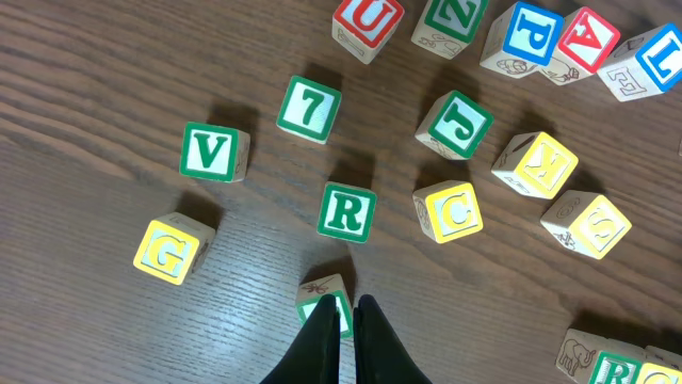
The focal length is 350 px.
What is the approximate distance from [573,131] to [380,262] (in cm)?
15.8

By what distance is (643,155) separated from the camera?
23.7 cm

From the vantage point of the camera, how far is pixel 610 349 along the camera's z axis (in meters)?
0.222

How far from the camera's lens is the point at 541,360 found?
0.246 m

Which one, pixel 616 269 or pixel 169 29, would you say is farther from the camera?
pixel 616 269

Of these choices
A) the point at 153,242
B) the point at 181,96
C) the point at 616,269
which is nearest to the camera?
the point at 153,242

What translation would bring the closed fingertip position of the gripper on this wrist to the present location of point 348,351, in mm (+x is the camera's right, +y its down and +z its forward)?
(5, 76, 142)

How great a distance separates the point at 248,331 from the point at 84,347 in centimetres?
10.9

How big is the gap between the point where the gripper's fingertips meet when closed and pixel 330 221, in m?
0.105

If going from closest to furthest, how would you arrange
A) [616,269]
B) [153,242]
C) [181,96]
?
[153,242], [181,96], [616,269]

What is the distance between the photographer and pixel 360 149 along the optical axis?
8.91 inches

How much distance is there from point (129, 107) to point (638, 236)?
35.4 cm

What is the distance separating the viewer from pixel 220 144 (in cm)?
19.2

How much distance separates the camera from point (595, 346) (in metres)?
0.223

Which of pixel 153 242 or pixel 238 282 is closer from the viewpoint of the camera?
pixel 153 242

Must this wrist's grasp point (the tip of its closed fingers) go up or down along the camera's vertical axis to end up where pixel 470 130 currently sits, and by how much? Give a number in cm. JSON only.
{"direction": "up", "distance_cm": 6.9}

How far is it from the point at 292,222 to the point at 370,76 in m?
0.107

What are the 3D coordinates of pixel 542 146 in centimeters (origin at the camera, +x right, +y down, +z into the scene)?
(11.7, -2.7, 20.1)

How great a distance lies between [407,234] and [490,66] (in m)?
0.121

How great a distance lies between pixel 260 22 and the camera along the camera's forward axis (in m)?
0.217

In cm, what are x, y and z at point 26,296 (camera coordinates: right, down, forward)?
(-20.7, 6.7, 22.3)

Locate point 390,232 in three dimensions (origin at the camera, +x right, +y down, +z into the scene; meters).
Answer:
(0.031, 0.026, 0.232)

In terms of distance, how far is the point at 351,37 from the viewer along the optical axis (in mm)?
197

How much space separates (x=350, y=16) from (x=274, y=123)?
0.078m

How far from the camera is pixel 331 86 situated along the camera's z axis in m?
0.222

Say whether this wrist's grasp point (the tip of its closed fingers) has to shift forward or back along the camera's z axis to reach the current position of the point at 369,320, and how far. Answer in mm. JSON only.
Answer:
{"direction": "back", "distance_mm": 18}

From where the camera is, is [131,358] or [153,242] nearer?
[153,242]
